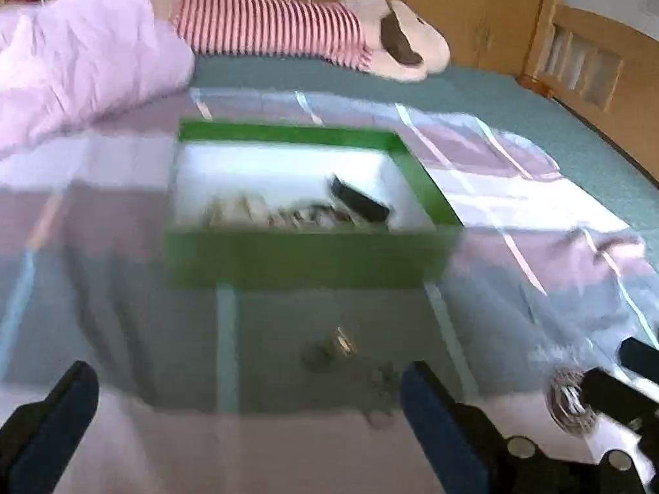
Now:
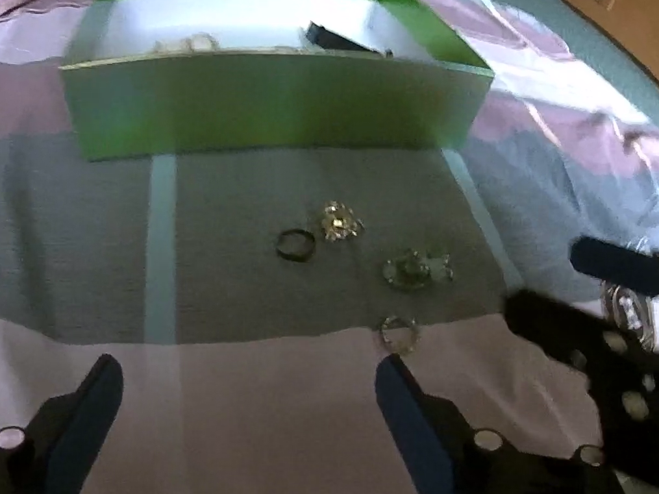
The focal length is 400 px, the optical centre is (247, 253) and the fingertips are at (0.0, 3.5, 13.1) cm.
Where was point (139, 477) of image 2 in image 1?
out of view
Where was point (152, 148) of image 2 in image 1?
[216, 281]
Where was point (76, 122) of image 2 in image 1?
[165, 260]
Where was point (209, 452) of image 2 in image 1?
[257, 484]
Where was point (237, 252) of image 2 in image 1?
[277, 360]
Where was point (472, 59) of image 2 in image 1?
[453, 219]
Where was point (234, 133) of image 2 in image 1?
[276, 278]
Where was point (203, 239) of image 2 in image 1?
[254, 350]
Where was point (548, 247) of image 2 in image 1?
[502, 356]
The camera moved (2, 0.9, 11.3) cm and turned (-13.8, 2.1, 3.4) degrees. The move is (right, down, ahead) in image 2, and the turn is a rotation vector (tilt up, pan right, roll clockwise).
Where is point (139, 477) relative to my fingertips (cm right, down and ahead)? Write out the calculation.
Same point in image 1: out of view, so can't triangulate
Depth by eye ≈ 14.1 cm
Right of the camera ≈ -4.5 cm
Down from the camera ≈ 9.2 cm
Offset = (right, down, depth) − fingertips = (-4.5, 9.2, 14.1) − (0.0, 3.5, 13.1) = (-4.5, 5.7, 1.0) cm
Would the fingertips close on that exact spot? no
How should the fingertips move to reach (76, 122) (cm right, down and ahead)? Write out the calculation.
Same point in image 1: (165, 260)
Lens distortion: too large to triangulate
Depth by eye ≈ 20.9 cm
Right of the camera ≈ -10.0 cm
Down from the camera ≈ -7.6 cm
Offset = (right, down, depth) − fingertips = (-10.0, -7.6, 20.9) − (0.0, 3.5, 13.1) = (-10.0, -11.1, 7.8) cm
Would the fingertips close on that exact spot? no
